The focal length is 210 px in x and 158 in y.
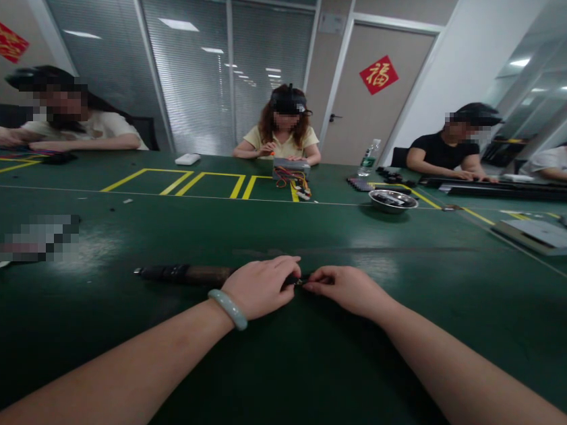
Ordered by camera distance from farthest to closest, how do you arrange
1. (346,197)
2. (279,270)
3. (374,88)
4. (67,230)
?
(374,88), (346,197), (67,230), (279,270)

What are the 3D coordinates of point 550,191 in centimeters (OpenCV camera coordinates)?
(129.5, -13.3, 95.3)

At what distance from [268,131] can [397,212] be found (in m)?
0.877

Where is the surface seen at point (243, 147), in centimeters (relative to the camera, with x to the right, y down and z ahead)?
(-23.5, -51.4, 123.0)

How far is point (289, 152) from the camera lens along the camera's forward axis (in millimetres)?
1225

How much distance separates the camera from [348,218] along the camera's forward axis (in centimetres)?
63.2

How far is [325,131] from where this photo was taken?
2729mm

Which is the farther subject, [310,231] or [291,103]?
[291,103]

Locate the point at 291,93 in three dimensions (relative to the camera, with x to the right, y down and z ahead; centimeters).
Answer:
(3.7, -72.9, 92.5)

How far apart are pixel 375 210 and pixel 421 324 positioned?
495 millimetres

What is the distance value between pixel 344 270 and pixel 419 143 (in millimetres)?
1472

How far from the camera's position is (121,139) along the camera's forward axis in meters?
1.085

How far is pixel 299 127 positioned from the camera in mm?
1078

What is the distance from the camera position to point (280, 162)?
2.975ft

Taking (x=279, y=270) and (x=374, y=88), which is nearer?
(x=279, y=270)

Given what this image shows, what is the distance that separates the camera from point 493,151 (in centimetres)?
555.6

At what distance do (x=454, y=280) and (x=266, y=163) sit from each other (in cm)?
112.9

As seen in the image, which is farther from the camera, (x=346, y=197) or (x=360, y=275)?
(x=346, y=197)

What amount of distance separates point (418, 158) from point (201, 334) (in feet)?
4.830

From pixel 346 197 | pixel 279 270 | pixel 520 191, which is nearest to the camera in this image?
pixel 279 270

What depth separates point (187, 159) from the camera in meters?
0.967

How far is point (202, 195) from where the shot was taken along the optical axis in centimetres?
70.5

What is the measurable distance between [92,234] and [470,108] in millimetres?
1703
